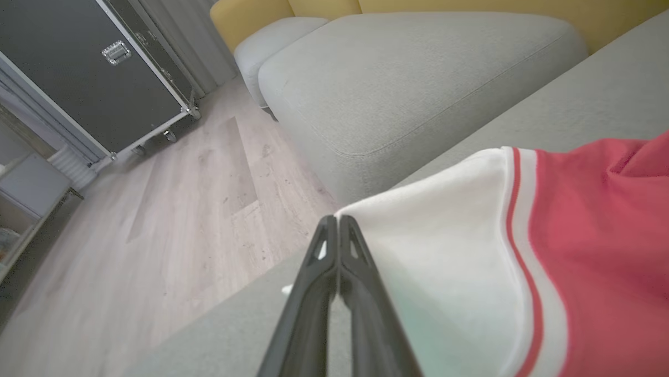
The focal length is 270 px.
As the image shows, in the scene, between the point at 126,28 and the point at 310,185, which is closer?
the point at 310,185

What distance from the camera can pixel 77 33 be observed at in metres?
1.680

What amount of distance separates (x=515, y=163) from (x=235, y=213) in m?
1.117

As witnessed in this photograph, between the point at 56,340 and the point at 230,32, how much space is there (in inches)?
89.35

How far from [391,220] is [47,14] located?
2.523 meters

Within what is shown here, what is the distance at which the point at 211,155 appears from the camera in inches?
66.61

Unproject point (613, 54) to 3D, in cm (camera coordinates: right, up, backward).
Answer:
(38.1, 18.4, -35.2)

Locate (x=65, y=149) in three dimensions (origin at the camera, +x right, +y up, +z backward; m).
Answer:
(-2.337, 0.342, -2.290)

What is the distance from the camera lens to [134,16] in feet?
7.207

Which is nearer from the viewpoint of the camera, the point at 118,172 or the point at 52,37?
the point at 52,37

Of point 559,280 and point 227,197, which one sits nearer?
point 559,280

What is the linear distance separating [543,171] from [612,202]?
1.61 inches

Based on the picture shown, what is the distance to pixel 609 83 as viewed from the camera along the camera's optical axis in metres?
0.303

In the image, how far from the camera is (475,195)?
0.448 feet

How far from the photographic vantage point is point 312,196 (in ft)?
3.296

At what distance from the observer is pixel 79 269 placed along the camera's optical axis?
134.6 cm

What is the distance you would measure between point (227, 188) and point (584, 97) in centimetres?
129.1

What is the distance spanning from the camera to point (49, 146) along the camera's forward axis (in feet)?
7.462

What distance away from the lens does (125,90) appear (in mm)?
1919

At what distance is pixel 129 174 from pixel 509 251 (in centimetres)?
262.9

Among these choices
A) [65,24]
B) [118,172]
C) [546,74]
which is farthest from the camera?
[118,172]

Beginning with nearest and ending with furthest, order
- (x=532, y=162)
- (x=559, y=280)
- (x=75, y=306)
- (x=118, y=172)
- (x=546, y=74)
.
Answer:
(x=559, y=280) → (x=532, y=162) → (x=546, y=74) → (x=75, y=306) → (x=118, y=172)

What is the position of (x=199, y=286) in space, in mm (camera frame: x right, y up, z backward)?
(-459, -333, -903)
